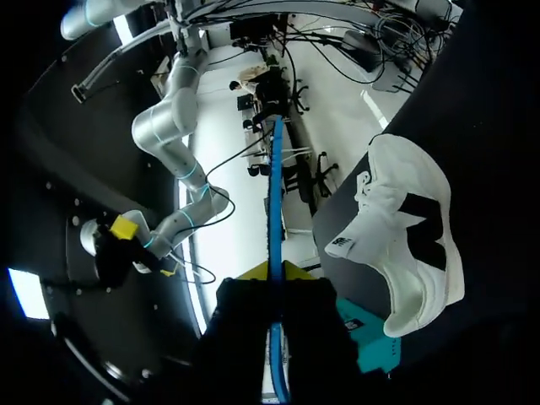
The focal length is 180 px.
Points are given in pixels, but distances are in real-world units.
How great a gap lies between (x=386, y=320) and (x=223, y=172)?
11.424 feet

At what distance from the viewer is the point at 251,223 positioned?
125.35 inches

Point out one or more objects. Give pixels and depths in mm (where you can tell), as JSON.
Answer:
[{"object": "shoe", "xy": [406, 245], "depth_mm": 149}, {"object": "insole", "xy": [274, 186]}]

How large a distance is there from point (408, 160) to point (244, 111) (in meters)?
4.216

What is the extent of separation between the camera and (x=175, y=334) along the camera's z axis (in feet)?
7.454

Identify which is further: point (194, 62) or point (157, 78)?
point (157, 78)

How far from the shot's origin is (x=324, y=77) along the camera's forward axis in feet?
5.852

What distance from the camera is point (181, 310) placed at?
2.557m

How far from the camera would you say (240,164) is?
11.379 feet

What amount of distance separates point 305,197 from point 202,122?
10.322 feet

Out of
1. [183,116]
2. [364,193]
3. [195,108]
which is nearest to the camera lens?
[364,193]

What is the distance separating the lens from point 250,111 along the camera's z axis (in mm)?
3787

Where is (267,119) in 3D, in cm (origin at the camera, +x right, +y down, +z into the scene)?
(-15.5, -172.7, 362.4)

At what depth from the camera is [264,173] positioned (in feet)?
7.906

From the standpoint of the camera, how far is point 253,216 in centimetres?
321.5

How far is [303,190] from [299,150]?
101.4cm

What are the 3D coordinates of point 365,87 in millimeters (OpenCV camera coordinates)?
(777, -943, 1145)

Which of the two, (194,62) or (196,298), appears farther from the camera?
(196,298)
